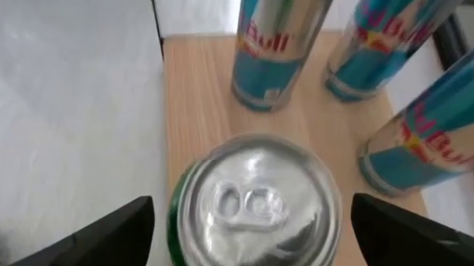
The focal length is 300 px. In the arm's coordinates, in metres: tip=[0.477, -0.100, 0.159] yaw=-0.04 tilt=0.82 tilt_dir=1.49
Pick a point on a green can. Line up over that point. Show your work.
Green can: at (253, 219)
Where the gripper would land: (253, 215)
Offset right in the image: about -0.002 m
Offset up in the image: about -0.006 m
Image right, in the arm's axes = (cos(yaw), sin(yaw)) = (cos(-0.04), sin(-0.04)) = (0.999, -0.040)
Image up, in the arm's axes = (-sin(yaw), cos(yaw)) = (0.040, 0.999)
Move = offset right * image right + offset up * image up = -0.002 * (0.999, -0.040) + (-0.006) * (0.040, 0.999) = (-0.002, -0.006) m
New position = tip + move = (0.477, -0.100) + (-0.002, -0.006) = (0.475, -0.106) m
Distance to move = sqrt((-0.002)^2 + (-0.006)^2) = 0.006 m
Already lined up (within 0.02 m)? 0.006 < 0.02, so yes
